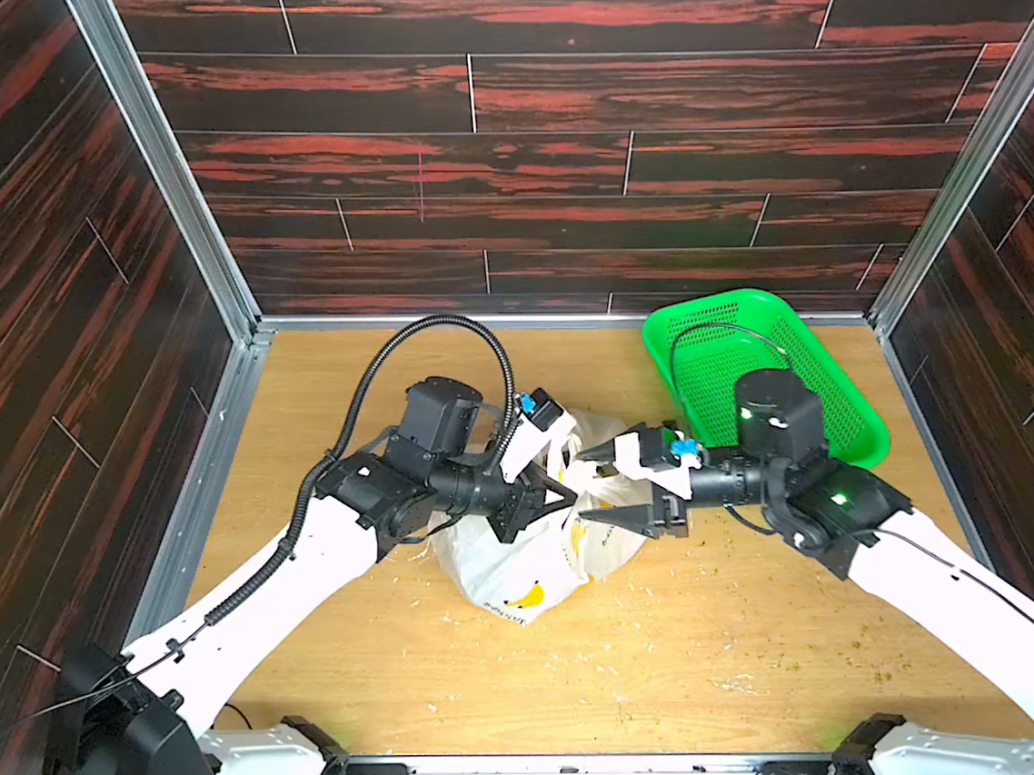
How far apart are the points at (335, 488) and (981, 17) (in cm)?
96.6
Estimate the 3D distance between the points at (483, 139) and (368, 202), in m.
0.220
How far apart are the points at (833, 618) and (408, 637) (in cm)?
56.6
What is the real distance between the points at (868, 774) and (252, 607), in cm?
59.5
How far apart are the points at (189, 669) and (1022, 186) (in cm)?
110.8
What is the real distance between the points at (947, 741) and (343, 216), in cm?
102.0
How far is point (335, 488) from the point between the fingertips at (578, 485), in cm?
23.6
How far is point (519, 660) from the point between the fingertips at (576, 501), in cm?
26.8
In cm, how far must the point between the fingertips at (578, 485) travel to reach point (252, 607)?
31.8
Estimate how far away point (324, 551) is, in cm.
50.4
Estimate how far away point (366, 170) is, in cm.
101.0
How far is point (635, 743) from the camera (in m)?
0.798
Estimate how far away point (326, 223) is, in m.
1.085
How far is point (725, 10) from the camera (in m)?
0.828
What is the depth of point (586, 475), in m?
0.668
